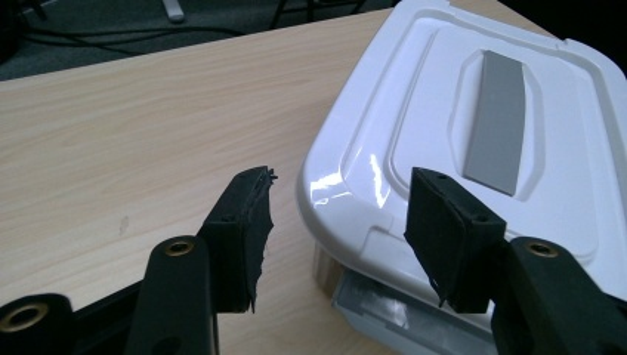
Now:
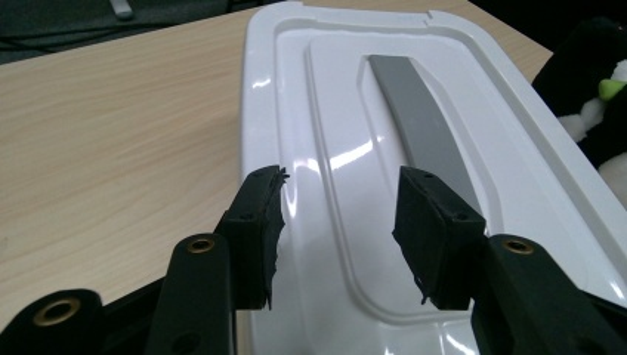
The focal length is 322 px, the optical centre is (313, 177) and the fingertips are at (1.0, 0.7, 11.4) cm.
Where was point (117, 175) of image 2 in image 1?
[217, 168]
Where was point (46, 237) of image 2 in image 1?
[160, 219]
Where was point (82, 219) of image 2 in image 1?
[189, 206]
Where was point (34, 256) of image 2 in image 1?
[151, 236]
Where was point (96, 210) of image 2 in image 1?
[201, 199]
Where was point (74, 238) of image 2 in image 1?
[184, 223]
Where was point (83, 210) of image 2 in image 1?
[190, 198]
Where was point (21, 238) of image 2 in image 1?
[139, 218]
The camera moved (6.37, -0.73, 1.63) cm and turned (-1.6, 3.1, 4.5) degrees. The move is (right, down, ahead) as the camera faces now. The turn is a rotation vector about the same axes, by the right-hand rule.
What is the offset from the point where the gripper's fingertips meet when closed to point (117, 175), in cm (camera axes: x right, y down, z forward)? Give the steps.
Match in image 1: (217, 168)
Lens distortion: small
Without the rotation = (217, 168) rotated by (1.6, -3.1, -4.5) degrees = (197, 167)
Parallax in x = 197 - 117 = 80 px
Pixels from centre = 197 - 313 = -116 px
Depth = (focal length * move right - pixels from centre * move ahead) / parallax = (322 * 6.37 - (-116) * 1.63) / 80 = (2051.14 - (-189.08)) / 80 = 2240.22 / 80 = 28.0 cm
Right of the camera ≈ -17.2 cm
Down from the camera ≈ -0.2 cm
Offset = (right, down, depth) - fingertips = (-17.2, -0.2, 28.0) - (1.0, 0.7, 11.4) = (-18.2, -0.9, 16.6) cm
Between the fingers? no
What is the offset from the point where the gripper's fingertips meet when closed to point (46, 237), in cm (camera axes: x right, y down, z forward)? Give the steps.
Match in image 1: (160, 219)
Lens distortion: small
Without the rotation = (160, 219) rotated by (1.6, -3.1, -4.5) degrees = (142, 224)
Parallax in x = 142 - 46 = 96 px
Pixels from centre = 142 - 313 = -171 px
Depth = (focal length * move right - pixels from centre * move ahead) / parallax = (322 * 6.37 - (-171) * 1.63) / 96 = (2051.14 - (-278.73)) / 96 = 2329.87 / 96 = 24.3 cm
Right of the camera ≈ -20.4 cm
Down from the camera ≈ 4.6 cm
Offset = (right, down, depth) - fingertips = (-20.4, 4.6, 24.3) - (1.0, 0.7, 11.4) = (-21.4, 3.9, 12.9) cm
Between the fingers? no
